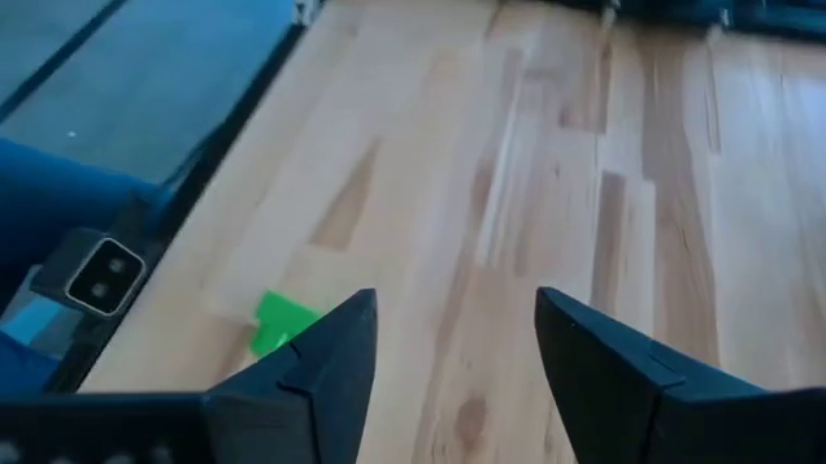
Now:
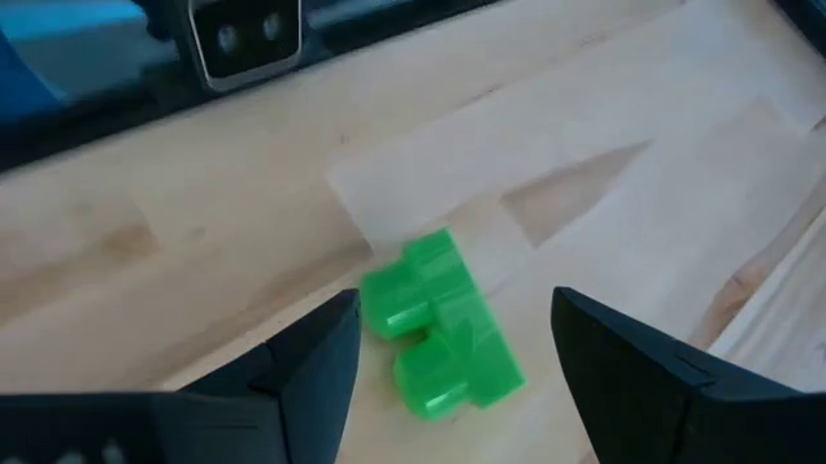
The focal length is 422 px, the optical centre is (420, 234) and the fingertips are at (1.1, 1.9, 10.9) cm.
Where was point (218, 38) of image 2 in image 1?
[94, 293]
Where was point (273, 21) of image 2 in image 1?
[115, 262]
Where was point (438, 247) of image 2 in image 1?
[278, 305]
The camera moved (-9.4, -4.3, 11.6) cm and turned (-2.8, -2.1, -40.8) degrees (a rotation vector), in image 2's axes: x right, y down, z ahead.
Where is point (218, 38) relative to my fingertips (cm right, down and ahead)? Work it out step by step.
Match in image 1: (94, 293)
Lens distortion: too large to triangulate
Depth by eye ≈ 15.5 cm
Right of the camera = (x - centre x) · depth / focal length = (218 - 420) · 15.5 / 422 = -7.4 cm
Down from the camera = (y - centre y) · depth / focal length = (38 - 234) · 15.5 / 422 = -7.2 cm
Offset = (right, down, depth) - fingertips = (-7.4, -7.2, 15.5) - (1.1, 1.9, 10.9) = (-8.5, -9.1, 4.6) cm
Would the fingertips close on that exact spot? no
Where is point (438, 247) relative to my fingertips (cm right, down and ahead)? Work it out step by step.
Match in image 1: (278, 305)
Lens distortion: small
Corrected for the turn = (278, 305) rotated by (2.8, 2.1, 40.8) degrees = (289, 182)
Shift in x = 289 - 438 = -149 px
Pixels from centre = 289 - 420 = -131 px
Depth = (focal length · move right - pixels from centre · move ahead) / shift = (422 · (-9.4) - (-131) · 11.6) / (-149) = (-3966.8 - (-1519.6)) / (-149) = -2447.2 / (-149) = 16.4 cm
Right of the camera = (x - centre x) · depth / focal length = (438 - 420) · 16.4 / 422 = 0.7 cm
Down from the camera = (y - centre y) · depth / focal length = (247 - 234) · 16.4 / 422 = 0.5 cm
Offset = (right, down, depth) - fingertips = (0.7, 0.5, 16.4) - (1.1, 1.9, 10.9) = (-0.4, -1.4, 5.5) cm
Would the fingertips close on that exact spot? no
